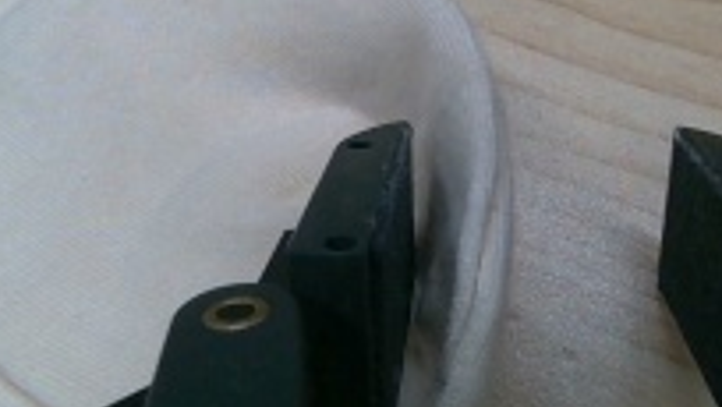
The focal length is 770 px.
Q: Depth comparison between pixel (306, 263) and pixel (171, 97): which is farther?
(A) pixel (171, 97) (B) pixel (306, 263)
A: A
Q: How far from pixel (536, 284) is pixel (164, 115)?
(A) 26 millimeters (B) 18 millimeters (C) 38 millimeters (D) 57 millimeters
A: D
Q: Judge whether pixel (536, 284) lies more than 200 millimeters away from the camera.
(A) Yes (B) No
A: B
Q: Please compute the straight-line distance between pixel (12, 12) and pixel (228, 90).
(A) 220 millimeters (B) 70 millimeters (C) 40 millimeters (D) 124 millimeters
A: C
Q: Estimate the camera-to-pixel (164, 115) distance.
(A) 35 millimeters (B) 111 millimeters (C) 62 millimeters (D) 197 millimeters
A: B
